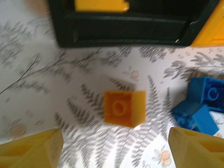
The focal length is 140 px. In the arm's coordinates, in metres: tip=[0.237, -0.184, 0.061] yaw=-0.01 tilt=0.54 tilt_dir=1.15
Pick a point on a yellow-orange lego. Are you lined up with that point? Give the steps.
Yellow-orange lego: pixel (124, 108)
Going straight down, the gripper lands at: (106, 121)
Error right in the image ~ 0.015 m
Error up in the image ~ 0.013 m
Image right, in the arm's axes = (cos(yaw), sin(yaw)) = (cos(-0.01), sin(-0.01)) = (1.000, -0.010)
Image up, in the arm's axes = (-sin(yaw), cos(yaw)) = (0.010, 1.000)
Move = error right * image right + error up * image up = 0.015 * (1.000, -0.010) + 0.013 * (0.010, 1.000) = (0.015, 0.013) m
New position = tip + move = (0.237, -0.184) + (0.015, 0.013) = (0.252, -0.171) m
Length of the move = sqrt(0.015**2 + 0.013**2) = 0.01985 m
Lined up (within 0.02 m)? 0.01985 < 0.02, so yes
